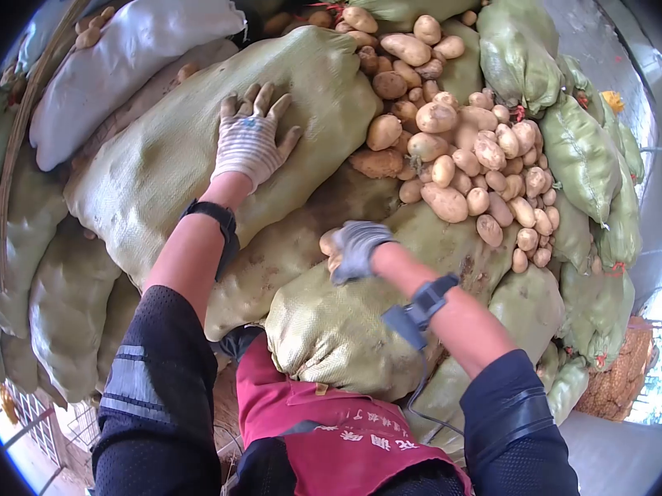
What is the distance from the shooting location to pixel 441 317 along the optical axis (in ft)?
0.888

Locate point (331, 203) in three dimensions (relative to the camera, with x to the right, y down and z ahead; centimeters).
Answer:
(0.2, -8.8, 49.9)

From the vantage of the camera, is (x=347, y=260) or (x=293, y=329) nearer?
(x=347, y=260)

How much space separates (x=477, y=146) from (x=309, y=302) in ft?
1.525

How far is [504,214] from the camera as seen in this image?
1.616 feet

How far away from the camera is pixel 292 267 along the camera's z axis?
51.4cm

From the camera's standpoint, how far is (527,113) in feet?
1.609

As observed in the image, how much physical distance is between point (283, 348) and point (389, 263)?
257 mm

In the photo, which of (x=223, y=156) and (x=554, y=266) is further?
(x=554, y=266)

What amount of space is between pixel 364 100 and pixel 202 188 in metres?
0.300

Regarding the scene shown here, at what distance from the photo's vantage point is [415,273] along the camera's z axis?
30.0cm

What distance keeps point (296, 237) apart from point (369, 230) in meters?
0.173

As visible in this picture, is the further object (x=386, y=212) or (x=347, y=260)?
(x=386, y=212)

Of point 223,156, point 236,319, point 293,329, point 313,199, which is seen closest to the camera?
point 223,156

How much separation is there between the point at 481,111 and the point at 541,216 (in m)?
0.322

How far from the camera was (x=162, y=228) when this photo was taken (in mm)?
314

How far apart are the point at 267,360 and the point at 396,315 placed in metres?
0.334

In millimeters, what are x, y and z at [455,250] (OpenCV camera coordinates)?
(259, 4, 485)

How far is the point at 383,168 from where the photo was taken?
471mm

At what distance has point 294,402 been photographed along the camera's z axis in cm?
36.1

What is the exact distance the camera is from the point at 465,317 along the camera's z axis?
0.823 ft

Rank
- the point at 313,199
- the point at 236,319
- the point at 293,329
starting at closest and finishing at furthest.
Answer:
1. the point at 293,329
2. the point at 313,199
3. the point at 236,319

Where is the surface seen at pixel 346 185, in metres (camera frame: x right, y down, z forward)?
(0.031, -0.126, 0.501)
